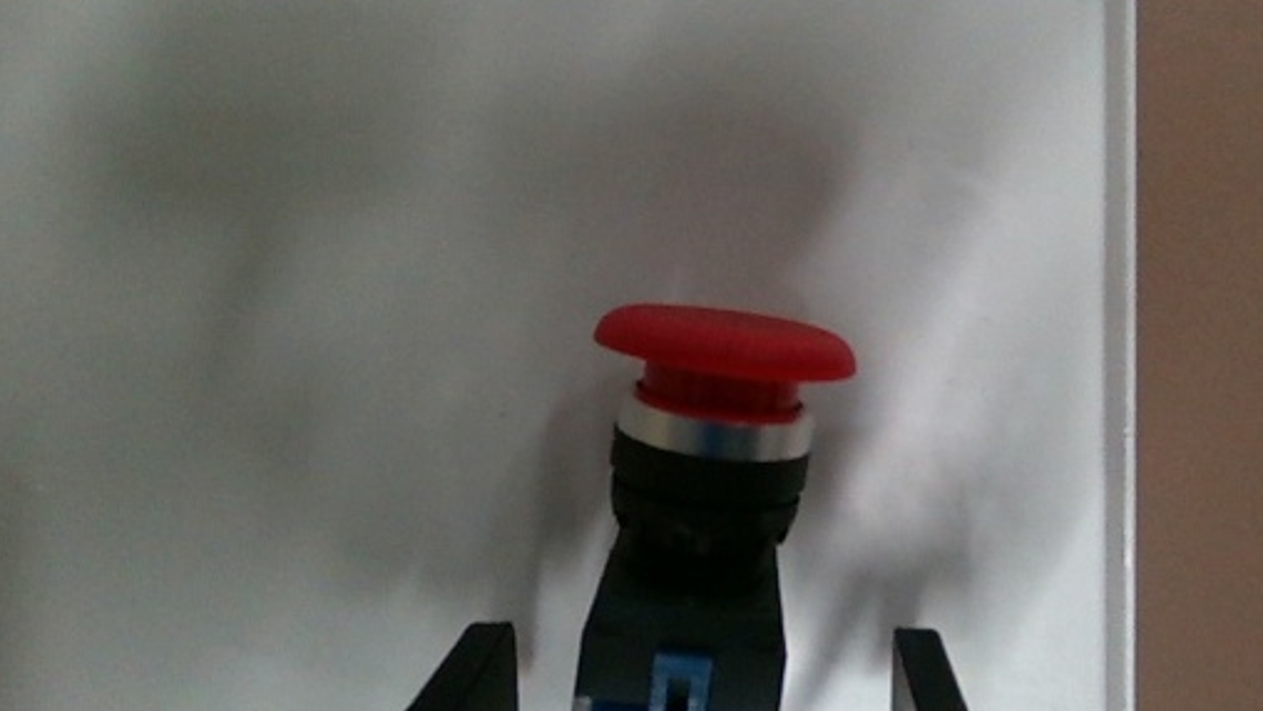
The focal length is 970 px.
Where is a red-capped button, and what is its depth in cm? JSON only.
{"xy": [722, 364], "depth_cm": 13.5}
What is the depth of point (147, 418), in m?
0.16
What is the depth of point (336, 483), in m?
0.17
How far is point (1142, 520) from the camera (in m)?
0.31
